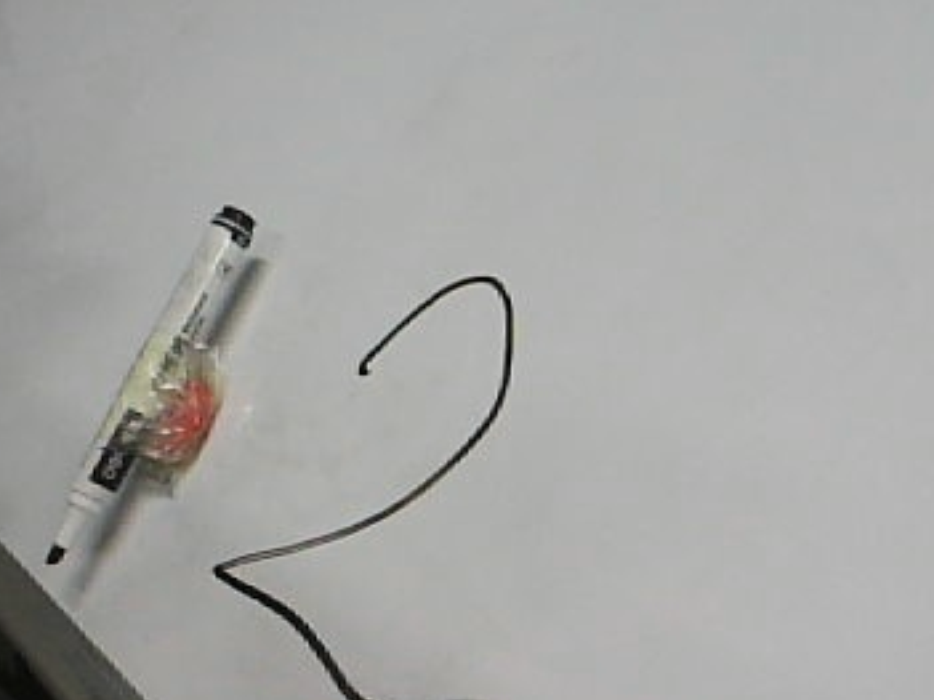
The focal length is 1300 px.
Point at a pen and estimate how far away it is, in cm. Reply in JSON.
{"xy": [155, 421], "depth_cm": 44.0}
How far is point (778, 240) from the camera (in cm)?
34.2
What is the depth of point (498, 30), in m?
0.450
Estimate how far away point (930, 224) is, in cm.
31.7
